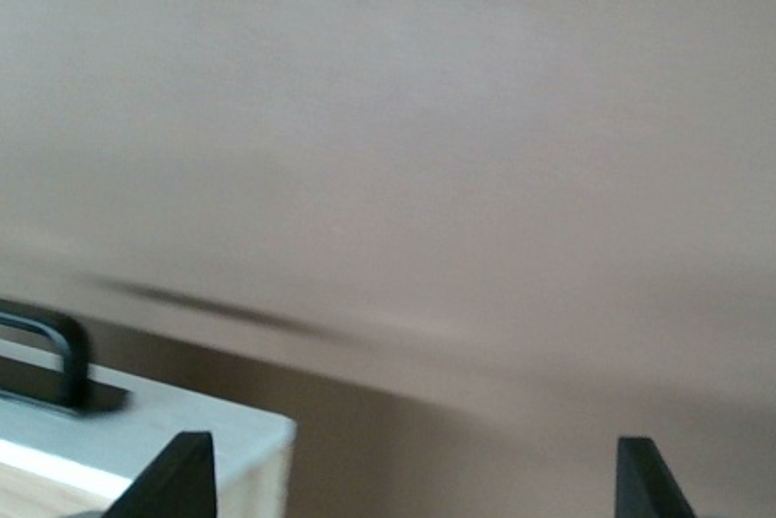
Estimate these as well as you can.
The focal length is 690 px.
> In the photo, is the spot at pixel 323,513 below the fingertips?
yes
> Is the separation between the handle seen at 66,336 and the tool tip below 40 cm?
yes
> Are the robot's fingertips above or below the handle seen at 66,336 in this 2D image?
below
